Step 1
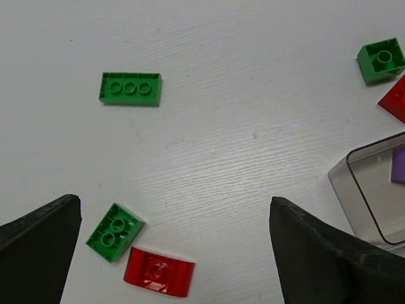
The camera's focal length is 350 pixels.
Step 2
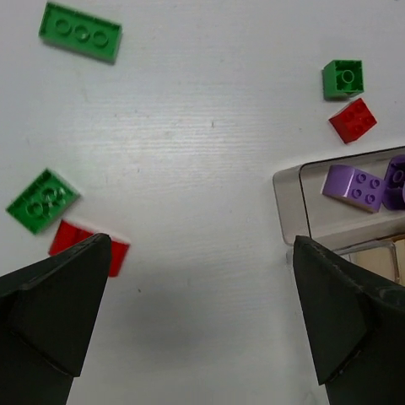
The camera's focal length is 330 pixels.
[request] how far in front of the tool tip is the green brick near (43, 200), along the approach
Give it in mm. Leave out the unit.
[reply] 94
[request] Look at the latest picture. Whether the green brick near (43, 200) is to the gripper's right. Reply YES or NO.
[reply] NO
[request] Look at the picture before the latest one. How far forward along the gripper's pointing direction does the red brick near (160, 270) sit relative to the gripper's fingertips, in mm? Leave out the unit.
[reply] 48
